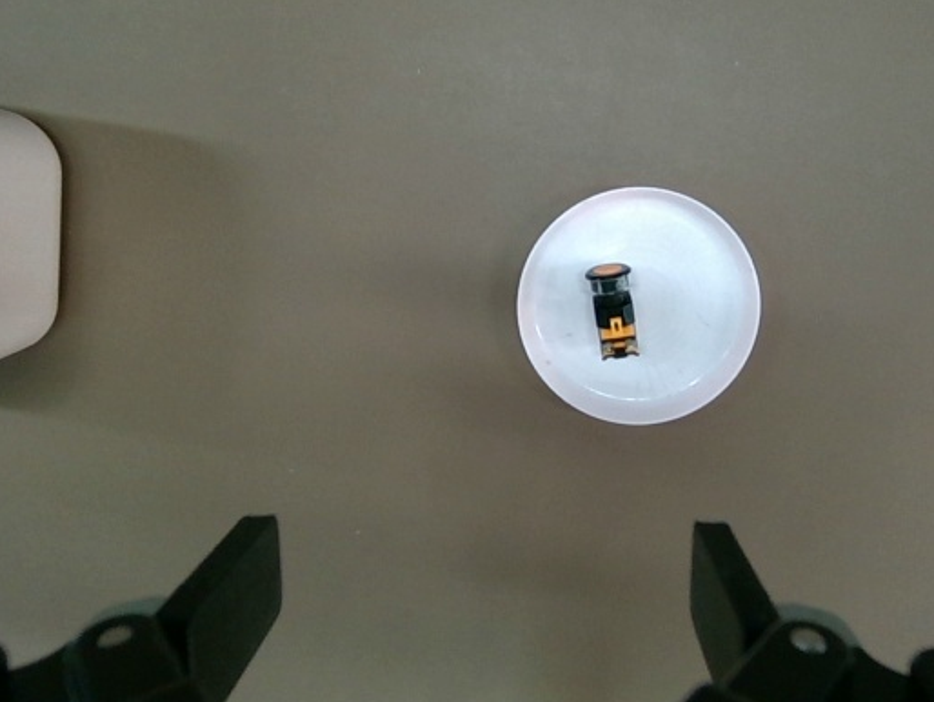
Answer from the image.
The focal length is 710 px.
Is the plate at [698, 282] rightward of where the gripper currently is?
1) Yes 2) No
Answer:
1)
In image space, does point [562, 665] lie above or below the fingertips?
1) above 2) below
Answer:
2)
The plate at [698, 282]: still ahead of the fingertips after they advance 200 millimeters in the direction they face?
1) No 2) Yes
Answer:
2)
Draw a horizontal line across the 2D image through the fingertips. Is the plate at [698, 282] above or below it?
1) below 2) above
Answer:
2)
